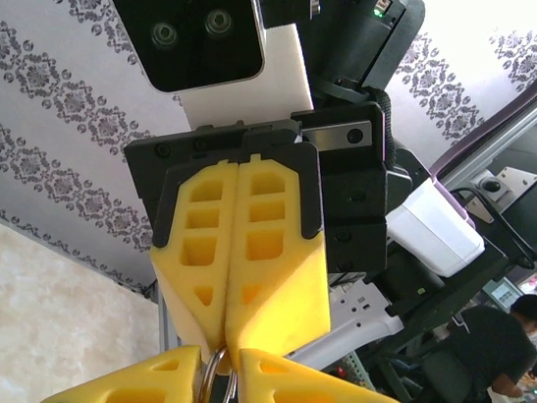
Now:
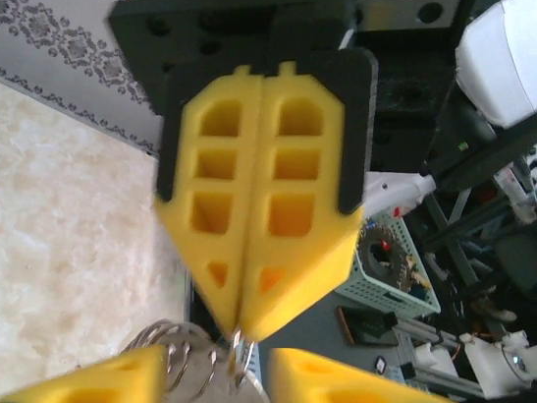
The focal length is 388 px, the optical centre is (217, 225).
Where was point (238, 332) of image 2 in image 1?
moved
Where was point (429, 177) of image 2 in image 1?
[396, 317]
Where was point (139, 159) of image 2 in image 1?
[114, 291]
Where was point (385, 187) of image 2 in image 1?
[359, 325]
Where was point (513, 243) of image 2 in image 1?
[437, 360]
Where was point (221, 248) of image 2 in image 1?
moved
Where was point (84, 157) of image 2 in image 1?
[62, 290]
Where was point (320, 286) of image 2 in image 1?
moved
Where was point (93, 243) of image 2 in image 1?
[72, 384]
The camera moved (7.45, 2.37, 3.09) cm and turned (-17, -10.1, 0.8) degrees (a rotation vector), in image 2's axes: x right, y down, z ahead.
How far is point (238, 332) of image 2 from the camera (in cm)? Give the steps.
Same point in image 1: it moved, so can't triangulate
Estimated depth ~ 9.0 cm
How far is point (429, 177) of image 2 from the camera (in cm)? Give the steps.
Same point in image 1: (396, 317)
Lens distortion: small
Corrected for the turn = (396, 317) rotated by (17, 10.1, -0.8) degrees = (482, 200)
Parallax in x = 482 - 429 = 53 px
Pixels from centre = 482 - 217 = 265 px
Depth = (focal length * move right - pixels from centre * move ahead) / parallax = (388 * 7.45 - 265 * 3.09) / 53 = (2890.6 - 818.85) / 53 = 2071.75 / 53 = 39.1 cm
